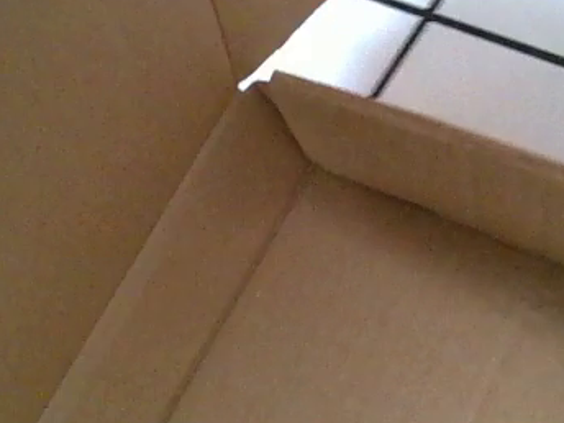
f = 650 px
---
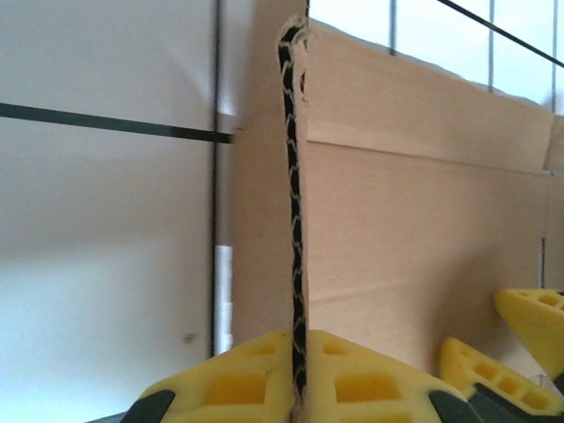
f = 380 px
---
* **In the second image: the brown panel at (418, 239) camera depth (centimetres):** 21.7
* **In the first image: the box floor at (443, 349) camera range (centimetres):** 19.6
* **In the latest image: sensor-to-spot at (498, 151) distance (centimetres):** 26.3
